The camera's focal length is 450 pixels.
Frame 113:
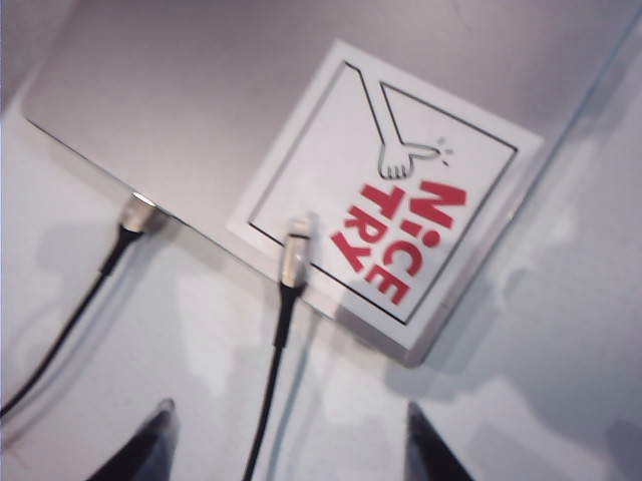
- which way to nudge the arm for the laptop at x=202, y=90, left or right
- left
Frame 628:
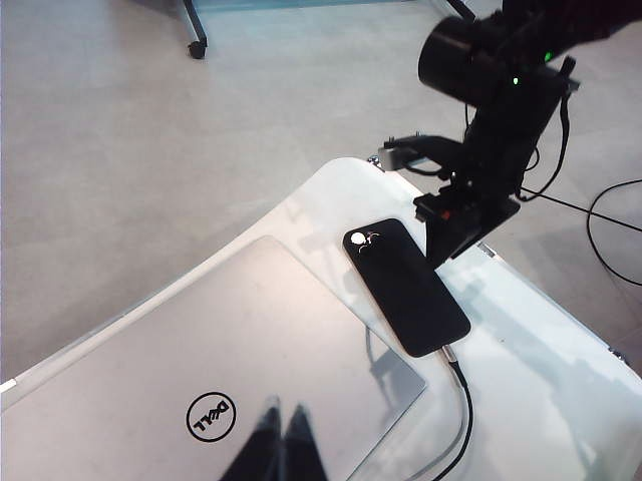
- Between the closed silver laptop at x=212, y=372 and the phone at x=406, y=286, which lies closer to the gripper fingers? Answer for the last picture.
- the closed silver laptop
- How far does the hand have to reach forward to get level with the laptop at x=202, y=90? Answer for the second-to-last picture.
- 14.2 centimetres
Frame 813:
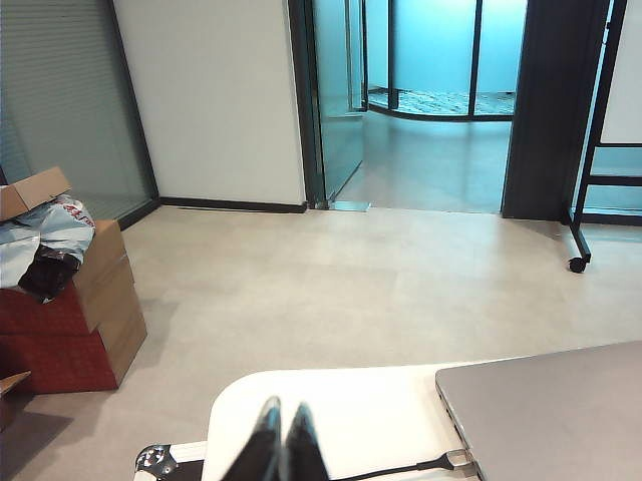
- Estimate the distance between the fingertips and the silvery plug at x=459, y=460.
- 29.7 centimetres
